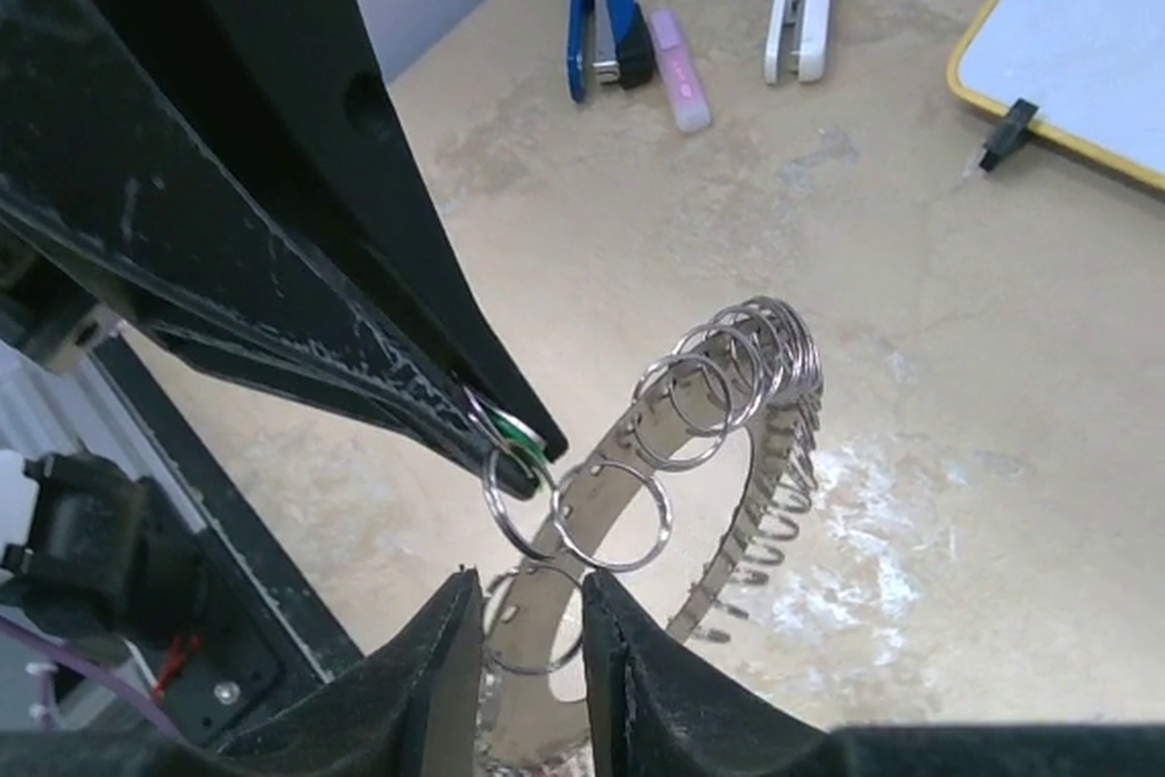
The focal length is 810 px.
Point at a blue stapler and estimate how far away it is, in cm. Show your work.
Pixel: (622, 41)
Edges: (567, 47), (650, 47)
Apparent size = 650 - 567 = 83 px
Real size ~ 6.3 cm
Distance from the camera = focal length * real size / apparent size = 810 * 6.3 / 83 = 61.5 cm
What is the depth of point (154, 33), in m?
0.088
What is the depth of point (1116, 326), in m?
0.443
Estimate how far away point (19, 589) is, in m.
0.401
